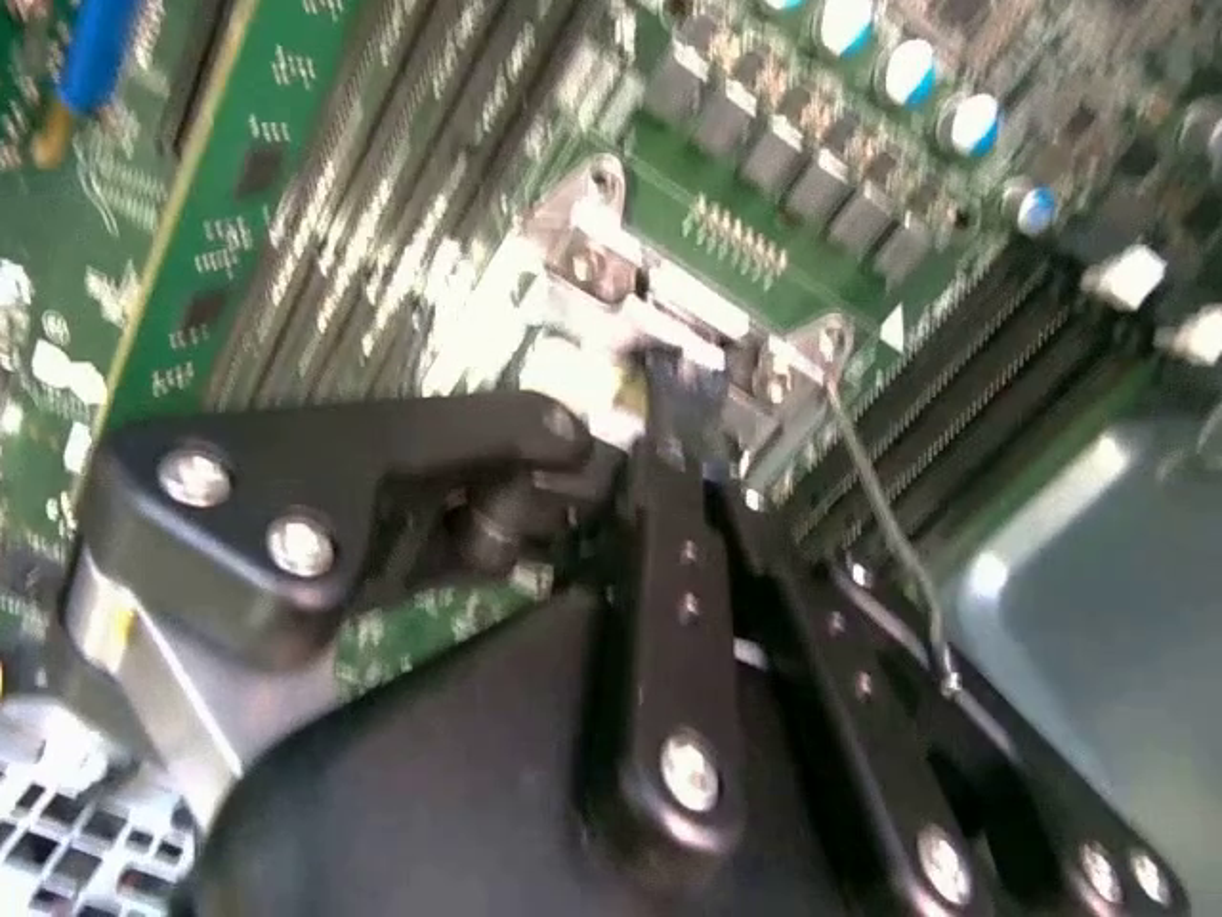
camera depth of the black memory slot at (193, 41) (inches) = 5.2
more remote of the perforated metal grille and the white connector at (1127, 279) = perforated metal grille
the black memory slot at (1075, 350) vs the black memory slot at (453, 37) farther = black memory slot at (1075, 350)
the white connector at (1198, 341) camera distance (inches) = 5.3
